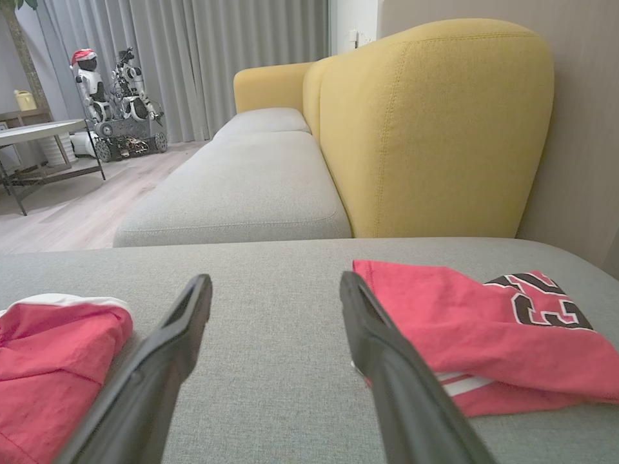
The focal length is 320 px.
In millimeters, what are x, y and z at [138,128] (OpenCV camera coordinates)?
(-1740, -1060, 3124)

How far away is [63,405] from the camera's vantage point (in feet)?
0.689

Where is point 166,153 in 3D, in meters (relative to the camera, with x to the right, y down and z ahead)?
(-1.451, -0.808, 3.146)

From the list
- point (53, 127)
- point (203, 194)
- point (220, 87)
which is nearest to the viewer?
point (203, 194)

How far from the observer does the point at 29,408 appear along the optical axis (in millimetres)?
199

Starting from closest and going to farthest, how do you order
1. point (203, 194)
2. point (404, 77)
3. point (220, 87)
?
point (404, 77)
point (203, 194)
point (220, 87)

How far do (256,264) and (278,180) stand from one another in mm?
446

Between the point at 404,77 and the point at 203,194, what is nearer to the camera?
the point at 404,77

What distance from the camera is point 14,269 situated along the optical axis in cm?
46.5

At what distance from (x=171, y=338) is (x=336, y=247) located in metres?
0.429

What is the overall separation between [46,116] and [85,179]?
848mm

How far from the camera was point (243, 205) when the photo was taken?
2.390ft

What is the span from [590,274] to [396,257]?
0.251m

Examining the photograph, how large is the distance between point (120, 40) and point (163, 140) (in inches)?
45.35

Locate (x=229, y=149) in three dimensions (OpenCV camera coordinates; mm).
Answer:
(-306, -317, 1215)

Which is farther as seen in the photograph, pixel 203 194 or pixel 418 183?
pixel 203 194

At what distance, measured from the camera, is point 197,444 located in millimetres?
218

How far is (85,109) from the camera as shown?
3.235m

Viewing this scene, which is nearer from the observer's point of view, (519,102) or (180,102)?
(519,102)

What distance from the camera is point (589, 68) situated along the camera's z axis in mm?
534

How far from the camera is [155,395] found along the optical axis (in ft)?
0.202

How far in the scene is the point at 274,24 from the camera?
131.46 inches

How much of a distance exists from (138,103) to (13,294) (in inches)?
130.26
